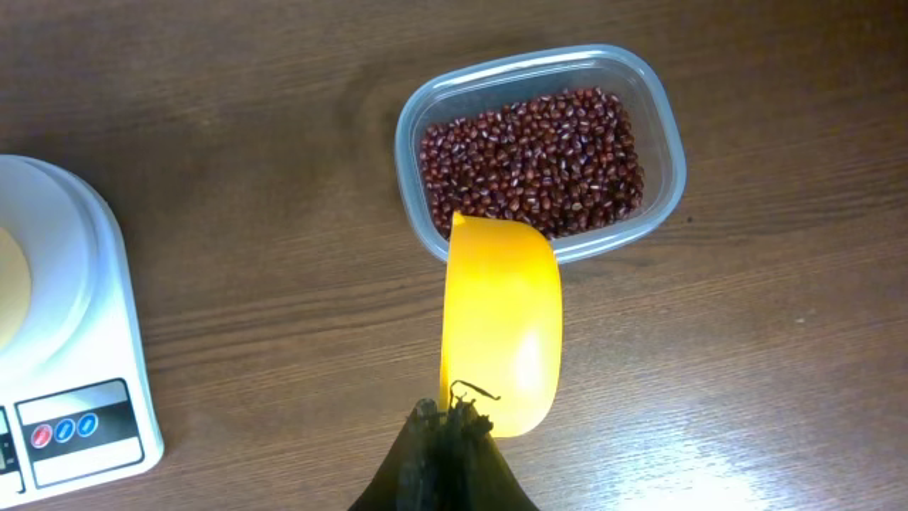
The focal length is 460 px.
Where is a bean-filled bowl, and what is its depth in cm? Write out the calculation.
Position in the image: (536, 141)
Edge pixels: (402, 190), (676, 129)
Span in pixels = sqrt((676 - 402)^2 + (190 - 129)^2) = 281 px
True span: about 16.2 cm
Distance from the camera = focal length * true span / span in pixels = 460 * 16.2 / 281 = 26.5 cm
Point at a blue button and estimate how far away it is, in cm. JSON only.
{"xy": [87, 427], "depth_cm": 28.7}
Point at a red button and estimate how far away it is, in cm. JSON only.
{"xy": [43, 433], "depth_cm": 28.5}
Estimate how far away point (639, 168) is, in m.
0.29
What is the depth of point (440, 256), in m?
0.26
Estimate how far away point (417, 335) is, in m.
0.32
